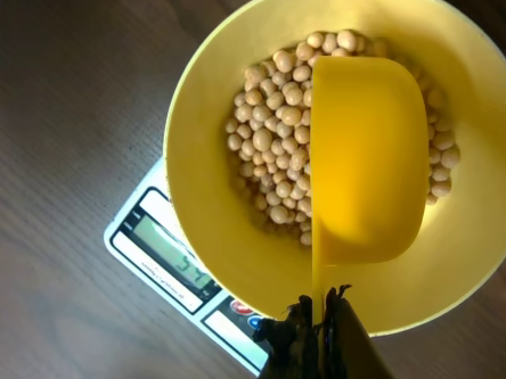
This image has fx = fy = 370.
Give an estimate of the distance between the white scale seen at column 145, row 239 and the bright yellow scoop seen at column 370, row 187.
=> It's about 16.5 centimetres.
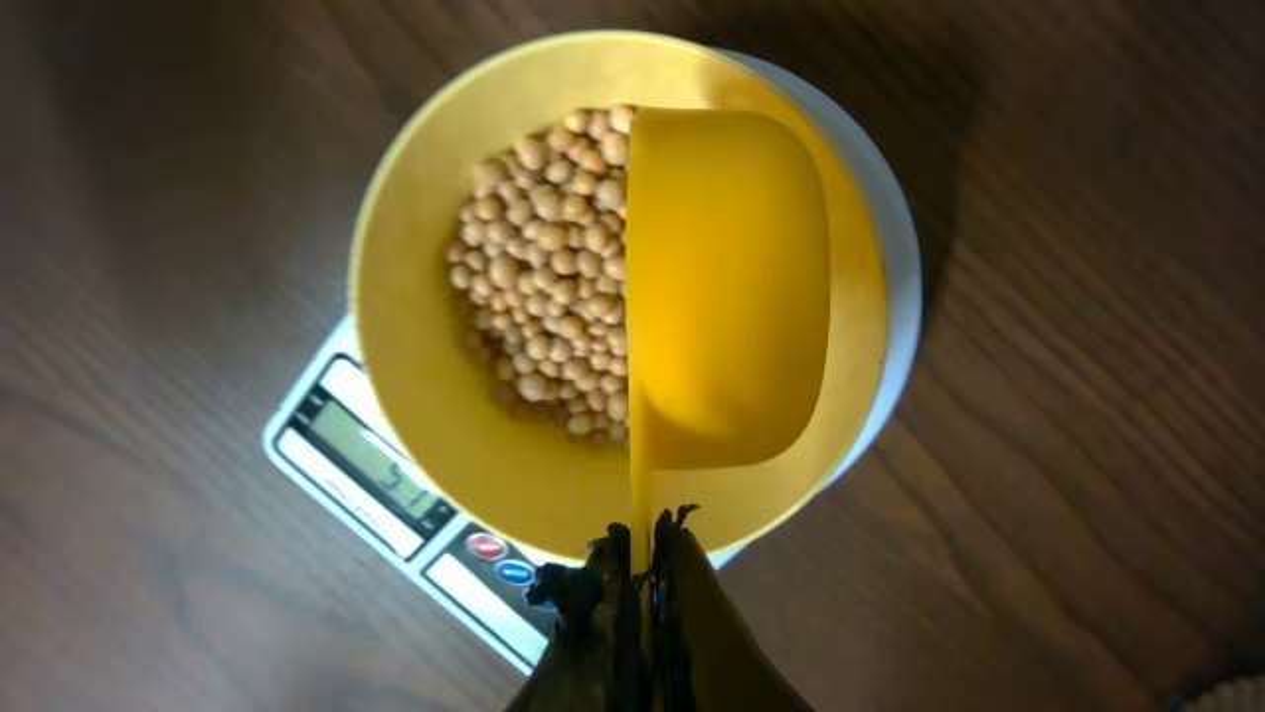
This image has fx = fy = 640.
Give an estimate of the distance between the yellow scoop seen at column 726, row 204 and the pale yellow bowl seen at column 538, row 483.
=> It's about 10.2 centimetres.
